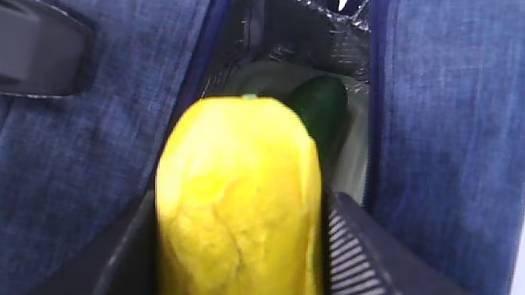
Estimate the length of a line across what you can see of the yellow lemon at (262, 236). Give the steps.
Physical span ≈ 3.7 cm
Endpoints: (158, 238), (320, 235)
Span in the image = √((320 − 158)² + (238 − 235)²) = 162 px
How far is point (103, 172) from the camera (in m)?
0.148
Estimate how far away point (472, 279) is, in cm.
14.2
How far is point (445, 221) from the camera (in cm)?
14.3
